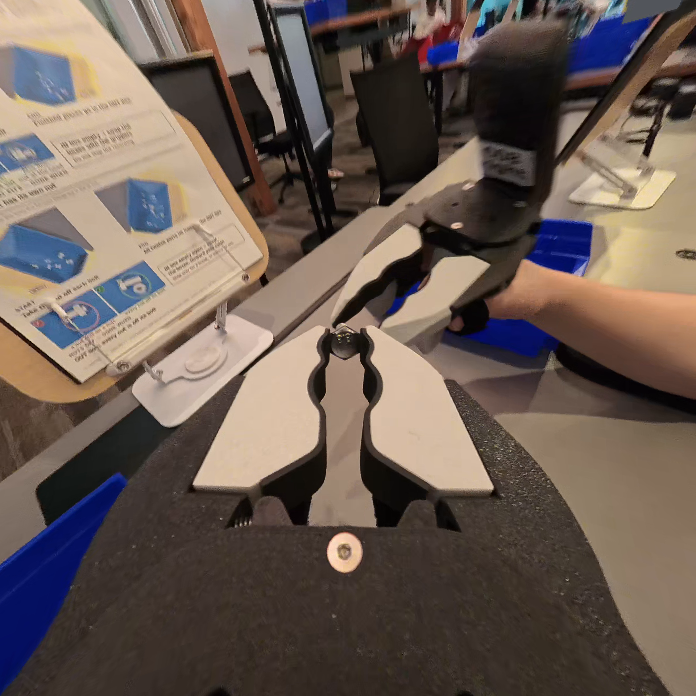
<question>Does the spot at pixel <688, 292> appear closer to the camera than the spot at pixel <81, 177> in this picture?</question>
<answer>no</answer>
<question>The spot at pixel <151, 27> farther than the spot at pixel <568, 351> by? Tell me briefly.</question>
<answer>2820 mm behind.</answer>
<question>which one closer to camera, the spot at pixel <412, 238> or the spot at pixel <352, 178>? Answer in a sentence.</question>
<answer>The nearer one is the spot at pixel <412, 238>.</answer>
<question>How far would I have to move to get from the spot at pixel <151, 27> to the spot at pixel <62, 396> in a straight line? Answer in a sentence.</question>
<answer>It's about 4953 mm.</answer>
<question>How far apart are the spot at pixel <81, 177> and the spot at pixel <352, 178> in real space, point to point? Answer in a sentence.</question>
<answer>My estimate is 3521 mm.</answer>
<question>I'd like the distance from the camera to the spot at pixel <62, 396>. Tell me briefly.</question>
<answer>About 315 mm from the camera.</answer>
